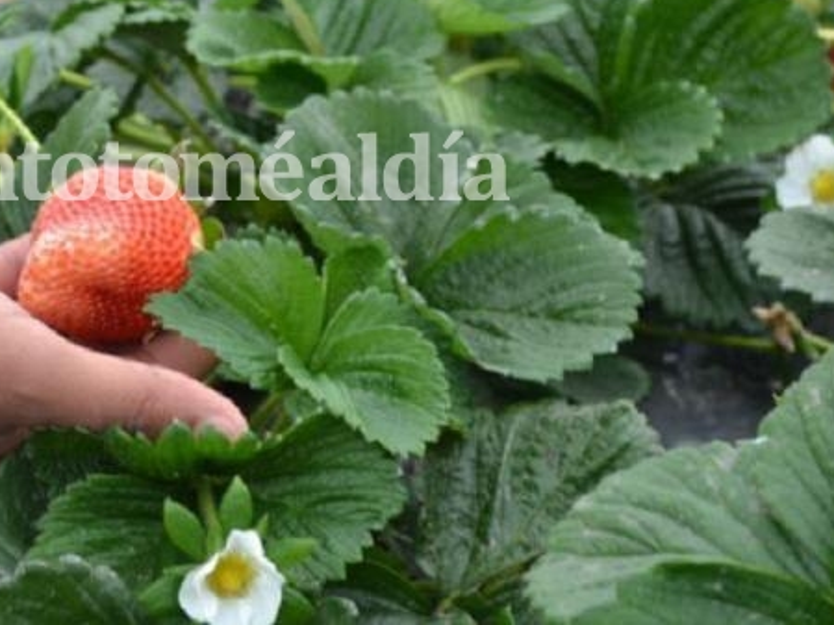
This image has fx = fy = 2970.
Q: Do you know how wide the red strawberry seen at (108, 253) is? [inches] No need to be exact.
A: 2 in.
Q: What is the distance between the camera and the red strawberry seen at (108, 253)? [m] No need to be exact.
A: 0.89 m.
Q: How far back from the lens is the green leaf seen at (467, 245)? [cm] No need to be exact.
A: 91 cm.
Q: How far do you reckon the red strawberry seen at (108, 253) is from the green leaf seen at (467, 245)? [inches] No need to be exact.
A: 4 in.
